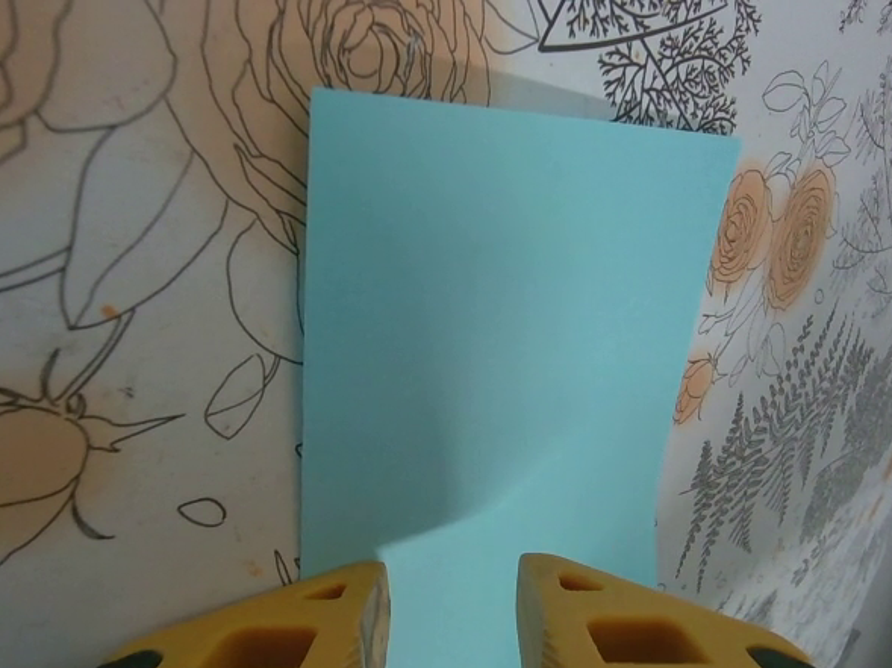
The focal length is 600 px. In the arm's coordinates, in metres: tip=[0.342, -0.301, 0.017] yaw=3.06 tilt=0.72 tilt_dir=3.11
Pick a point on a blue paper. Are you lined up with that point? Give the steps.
Blue paper: at (508, 261)
Going straight down, the gripper lands at: (423, 563)
Error right in the image ~ 0.016 m
Error up in the image ~ 0.047 m
Image right, in the arm's axes = (cos(yaw), sin(yaw)) = (cos(3.06), sin(3.06)) = (-0.997, 0.082)
Image up, in the arm's axes = (-sin(yaw), cos(yaw)) = (-0.082, -0.997)
Move = error right * image right + error up * image up = 0.016 * (-0.997, 0.082) + 0.047 * (-0.082, -0.997) = (-0.020, -0.046) m
Goal = tip + move = (0.342, -0.301) + (-0.020, -0.046) = (0.322, -0.347) m
Distance to move = sqrt((-0.020)**2 + (-0.046)**2) = 0.050 m
Lined up (within 0.02 m)? 0.050 >= 0.02, so no
